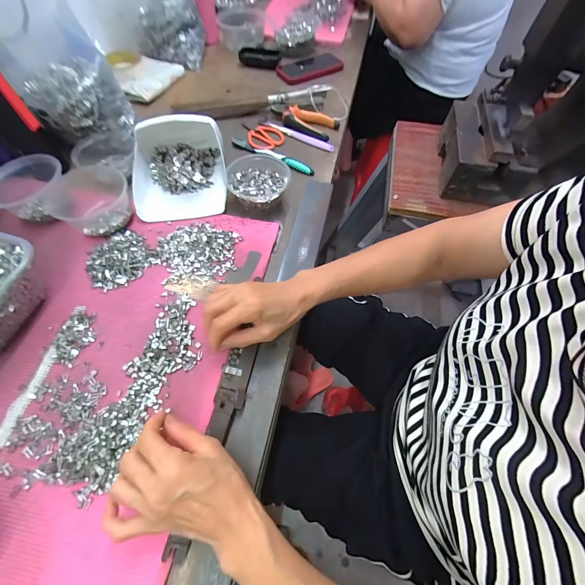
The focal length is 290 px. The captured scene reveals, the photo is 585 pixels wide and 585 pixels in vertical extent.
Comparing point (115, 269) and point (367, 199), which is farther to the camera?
point (367, 199)

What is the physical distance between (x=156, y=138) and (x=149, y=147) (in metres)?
0.020

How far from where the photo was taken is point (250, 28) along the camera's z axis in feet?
2.683

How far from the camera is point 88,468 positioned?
29.6cm

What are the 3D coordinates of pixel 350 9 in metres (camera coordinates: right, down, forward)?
(0.188, -0.923, 0.970)

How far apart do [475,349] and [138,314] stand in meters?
0.402

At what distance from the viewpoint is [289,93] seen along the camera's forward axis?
662 millimetres

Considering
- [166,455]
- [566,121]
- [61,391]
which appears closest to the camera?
[166,455]

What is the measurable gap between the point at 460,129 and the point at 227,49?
655 mm

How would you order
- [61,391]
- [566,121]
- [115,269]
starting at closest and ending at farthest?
[61,391] < [115,269] < [566,121]

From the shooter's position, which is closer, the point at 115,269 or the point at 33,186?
the point at 115,269

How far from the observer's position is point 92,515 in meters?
0.280

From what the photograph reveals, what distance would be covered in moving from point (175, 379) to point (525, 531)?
33.5cm

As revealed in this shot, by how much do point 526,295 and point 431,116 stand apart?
141.1 centimetres

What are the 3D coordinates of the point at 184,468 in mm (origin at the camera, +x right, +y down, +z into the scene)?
(-92, 150, 242)

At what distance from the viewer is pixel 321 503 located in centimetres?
43.1

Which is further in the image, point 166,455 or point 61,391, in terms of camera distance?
point 61,391

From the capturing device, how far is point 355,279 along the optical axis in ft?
1.199

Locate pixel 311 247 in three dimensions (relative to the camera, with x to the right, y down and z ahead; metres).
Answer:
(0.030, -0.072, 0.464)

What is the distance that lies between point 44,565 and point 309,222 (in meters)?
0.506

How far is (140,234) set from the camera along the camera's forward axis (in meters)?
0.464

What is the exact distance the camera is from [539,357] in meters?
0.211

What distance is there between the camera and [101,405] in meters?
0.330
